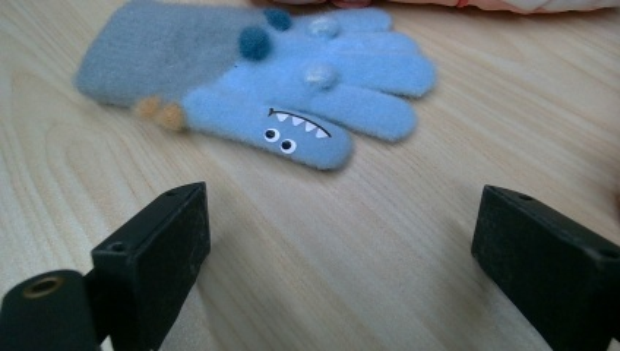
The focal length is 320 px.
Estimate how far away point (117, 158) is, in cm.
11.7
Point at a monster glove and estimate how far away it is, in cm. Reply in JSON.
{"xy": [252, 76], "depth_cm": 12.4}
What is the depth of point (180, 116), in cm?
11.2
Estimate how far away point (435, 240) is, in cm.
10.3
